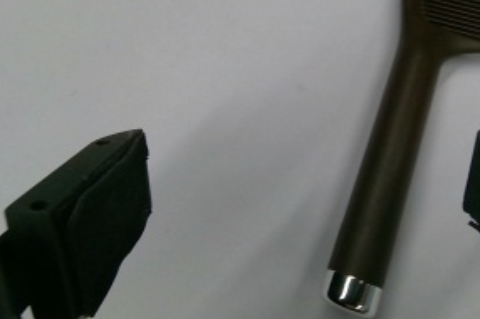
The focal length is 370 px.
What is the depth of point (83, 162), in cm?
7.8
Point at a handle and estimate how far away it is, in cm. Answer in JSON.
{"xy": [361, 252], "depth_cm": 11.7}
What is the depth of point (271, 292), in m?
0.135
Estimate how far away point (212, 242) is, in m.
0.145
